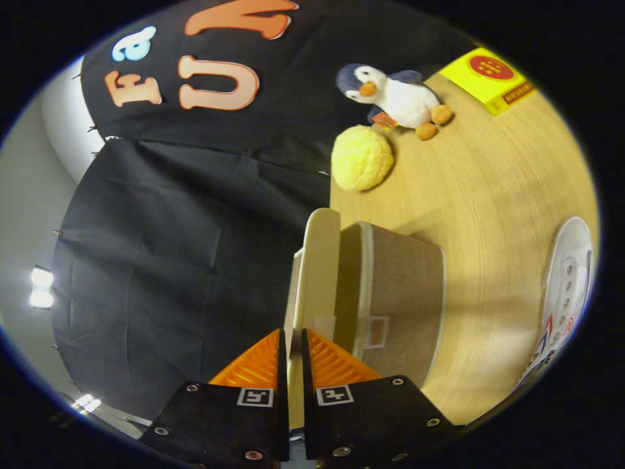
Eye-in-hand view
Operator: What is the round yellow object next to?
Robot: It is next to the plush penguin.
Operator: Given the surface at [437, 218] and the surface at [381, 314], return the one farther from the camera.
Robot: The surface at [437, 218]
Operator: Estimate, in the real 3D scene, the distance from the surface at [213, 175] to the yellow knitted ball at [362, 158].
Robot: ~73.2cm
Operator: Tell me how far into the scene the yellow knitted ball at [362, 158] sits, measured from the camera.
Robot: ~44.8cm
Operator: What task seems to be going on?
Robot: Opening or closing a box's lid
Operator: Work out how far the surface at [447, 186] is from the camera's viewpoint.
Robot: ~32.7cm
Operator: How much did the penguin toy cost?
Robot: Can't tell from the photo
